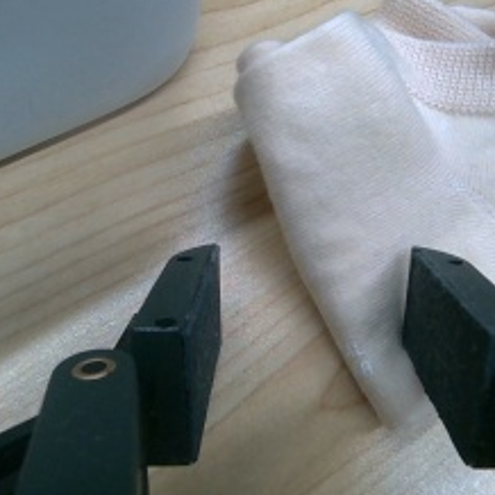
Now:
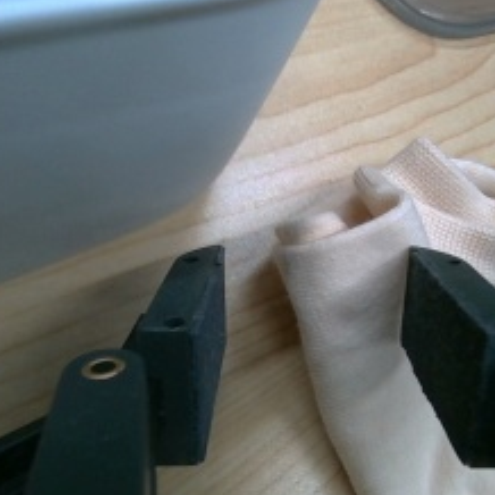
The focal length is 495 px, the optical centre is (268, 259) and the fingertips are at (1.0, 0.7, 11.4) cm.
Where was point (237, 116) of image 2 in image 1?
out of view
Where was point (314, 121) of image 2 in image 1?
[292, 3]
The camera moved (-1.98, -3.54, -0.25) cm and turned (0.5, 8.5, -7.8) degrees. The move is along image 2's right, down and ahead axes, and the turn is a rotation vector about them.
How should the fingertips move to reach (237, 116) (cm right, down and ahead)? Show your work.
Same point in image 1: out of view, so can't triangulate
Estimated depth ≈ 9.5 cm
Right of the camera = (x − centre x) × depth ÷ focal length = (237 − 268) × 9.5 ÷ 495 = -0.6 cm
Down from the camera = (y − centre y) × depth ÷ focal length = (116 − 259) × 9.5 ÷ 495 = -2.7 cm
Offset = (right, down, depth) − fingertips = (-0.6, -2.7, 9.5) − (1.0, 0.7, 11.4) = (-1.6, -3.4, -1.9) cm
Is that point where the fingertips would close? no
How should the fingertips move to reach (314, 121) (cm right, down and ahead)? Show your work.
Same point in image 1: (292, 3)
Lens distortion: small
With the camera's turn undone = (292, 3) rotated by (-0.5, -8.5, 7.8) degrees = (253, 9)
Shift in y = 9 − 121 = -112 px
Pixels from centre = 9 − 259 = -250 px
Depth = (focal length × move down − pixels from centre × move ahead) ÷ shift = (495 × (-3.54) − (-250) × (-0.25)) ÷ (-112) = (-1752.3 − 62.5) ÷ (-112) = -1814.8 ÷ (-112) = 16.2 cm
Right of the camera = (x − centre x) × depth ÷ focal length = (314 − 268) × 16.2 ÷ 495 = 1.5 cm
Down from the camera = (y − centre y) × depth ÷ focal length = (121 − 259) × 16.2 ÷ 495 = -4.5 cm
Offset = (right, down, depth) − fingertips = (1.5, -4.5, 16.2) − (1.0, 0.7, 11.4) = (0.5, -5.2, 4.8) cm
Is that point where the fingertips would close? no
